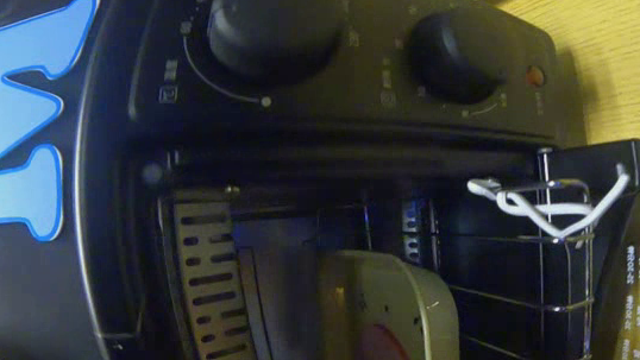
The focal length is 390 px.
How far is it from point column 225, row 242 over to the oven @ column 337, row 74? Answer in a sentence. The real-world distance between point column 225, row 242 and the oven @ column 337, row 74 is approximately 62 millimeters.
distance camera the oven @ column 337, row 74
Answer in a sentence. Seen from the camera, the oven @ column 337, row 74 lies at a depth of 103 millimeters.
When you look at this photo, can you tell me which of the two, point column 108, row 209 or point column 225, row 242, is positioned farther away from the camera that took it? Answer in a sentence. Of point column 108, row 209 and point column 225, row 242, the one with the larger depth is point column 225, row 242.
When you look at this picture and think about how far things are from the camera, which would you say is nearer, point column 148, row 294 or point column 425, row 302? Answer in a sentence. Of the two, point column 148, row 294 and point column 425, row 302, the one nearest the camera is point column 148, row 294.
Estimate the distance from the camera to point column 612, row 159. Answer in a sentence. Along the camera's viewing axis, point column 612, row 159 is 97 millimeters out.
